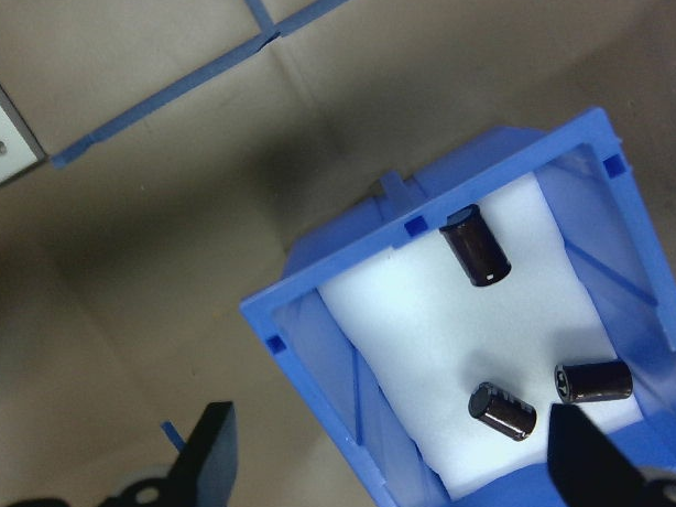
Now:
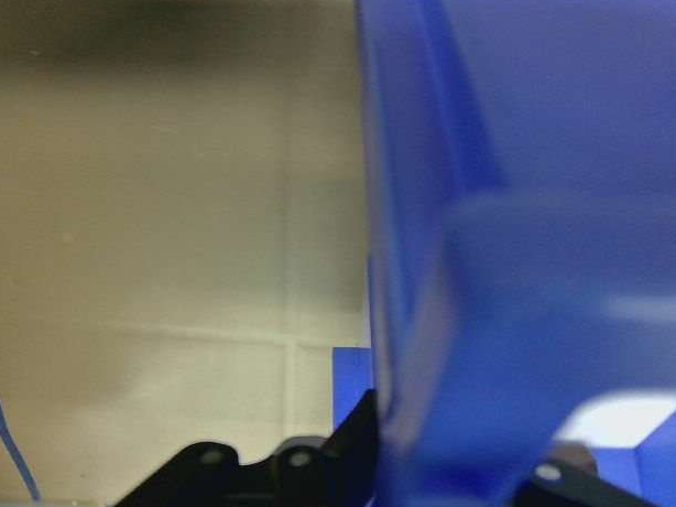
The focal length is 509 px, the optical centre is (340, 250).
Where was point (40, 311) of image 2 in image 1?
[182, 311]
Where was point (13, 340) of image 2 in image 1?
[161, 353]
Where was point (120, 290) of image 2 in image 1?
[256, 262]
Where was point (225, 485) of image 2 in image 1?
on the gripper
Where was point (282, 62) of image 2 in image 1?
out of view
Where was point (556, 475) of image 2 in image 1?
on the gripper
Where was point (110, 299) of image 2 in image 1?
[248, 275]
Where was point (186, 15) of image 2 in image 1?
out of view
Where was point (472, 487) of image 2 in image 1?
on the gripper
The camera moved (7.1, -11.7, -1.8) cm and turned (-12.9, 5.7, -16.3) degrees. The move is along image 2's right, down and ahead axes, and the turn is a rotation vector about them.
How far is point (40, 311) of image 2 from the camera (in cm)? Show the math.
Same point in image 1: (182, 311)
Lens distortion: small
Without the rotation = (182, 311) rotated by (12.9, -5.7, 16.3) degrees = (129, 141)
Disparity in y = 141 − 311 = -170 px
Pixels from centre = 141 − 250 = -109 px
Depth = (focal length × move down − pixels from centre × move ahead) / disparity = (509 × (-11.7) − (-109) × (-1.8)) / (-170) = (-5955.3 − 196.2) / (-170) = -6151.5 / (-170) = 36.2 cm
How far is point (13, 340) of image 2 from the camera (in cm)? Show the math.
Same point in image 1: (161, 353)
Lens distortion: small
Without the rotation = (161, 353) rotated by (12.9, -5.7, 16.3) degrees = (98, 177)
Disparity in y = 177 − 340 = -163 px
Pixels from centre = 177 − 250 = -73 px
Depth = (focal length × move down − pixels from centre × move ahead) / disparity = (509 × (-11.7) − (-73) × (-1.8)) / (-163) = (-5955.3 − 131.4) / (-163) = -6086.7 / (-163) = 37.3 cm
